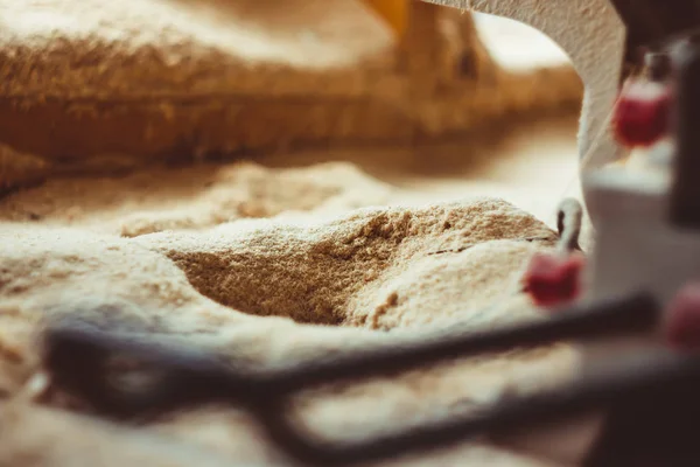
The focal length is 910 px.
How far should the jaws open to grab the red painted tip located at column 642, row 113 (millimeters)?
24 millimeters
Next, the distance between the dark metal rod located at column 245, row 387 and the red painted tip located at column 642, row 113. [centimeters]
20.1 centimeters
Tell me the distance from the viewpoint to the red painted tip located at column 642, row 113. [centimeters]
38.4 centimeters
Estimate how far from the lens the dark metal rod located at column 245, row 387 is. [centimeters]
36.0 centimeters
